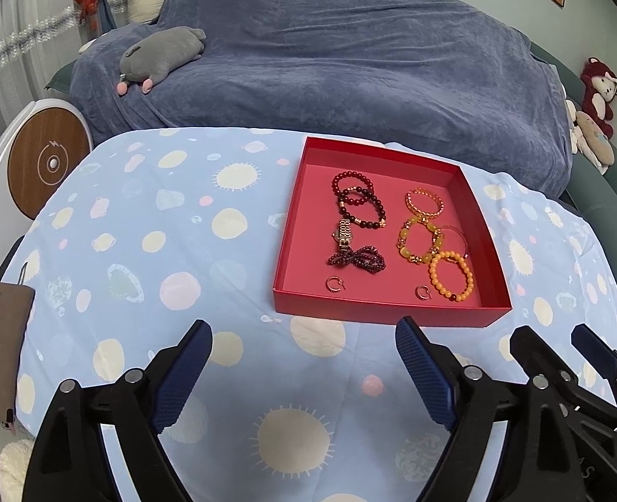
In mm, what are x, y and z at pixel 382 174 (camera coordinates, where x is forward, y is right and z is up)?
(381, 113, 117)

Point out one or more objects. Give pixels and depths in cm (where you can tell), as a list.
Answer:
- thin bangle [458,238]
- twisted garnet strand [357,260]
- brown pouch [1,346]
- blue-covered sofa [343,74]: 78.2 cm
- grey plush [159,56]: 70.1 cm
- gold watch [343,234]: 29.5 cm

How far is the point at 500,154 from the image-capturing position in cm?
76.1

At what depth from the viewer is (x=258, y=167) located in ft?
1.245

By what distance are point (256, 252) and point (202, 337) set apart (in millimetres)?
195

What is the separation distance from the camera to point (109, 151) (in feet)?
1.344

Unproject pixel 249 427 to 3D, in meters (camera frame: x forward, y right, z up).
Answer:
(0.184, -0.049, -0.149)

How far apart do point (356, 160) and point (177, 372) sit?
0.361 meters

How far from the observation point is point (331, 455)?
0.173 metres

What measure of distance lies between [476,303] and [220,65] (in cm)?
112.4

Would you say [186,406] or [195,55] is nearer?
[186,406]

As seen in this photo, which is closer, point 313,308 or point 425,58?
point 313,308

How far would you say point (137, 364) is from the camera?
0.201 metres

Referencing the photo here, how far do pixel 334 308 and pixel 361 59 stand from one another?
1087 millimetres

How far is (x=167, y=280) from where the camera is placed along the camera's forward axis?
0.258 meters

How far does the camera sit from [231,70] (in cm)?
79.4

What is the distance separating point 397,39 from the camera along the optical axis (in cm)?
83.2

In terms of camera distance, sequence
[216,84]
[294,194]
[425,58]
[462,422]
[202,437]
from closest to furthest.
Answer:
[462,422] < [202,437] < [294,194] < [216,84] < [425,58]
